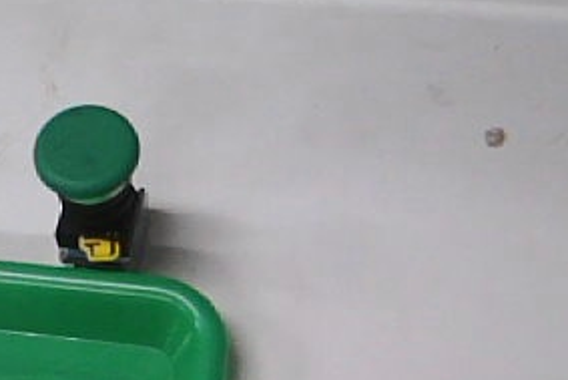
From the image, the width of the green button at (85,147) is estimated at 37 mm.
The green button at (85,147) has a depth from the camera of 350 mm.
